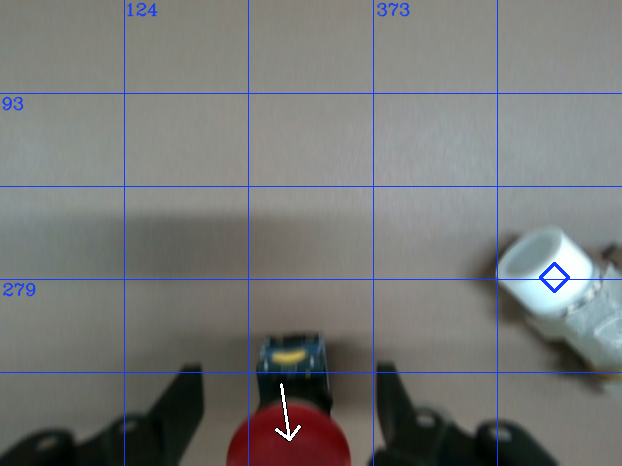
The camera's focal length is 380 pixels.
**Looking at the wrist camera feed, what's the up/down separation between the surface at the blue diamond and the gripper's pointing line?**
Up: 4.7 cm.

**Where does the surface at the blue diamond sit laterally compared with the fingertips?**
Right: 10.7 cm.

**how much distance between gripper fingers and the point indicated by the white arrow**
5.5 cm.

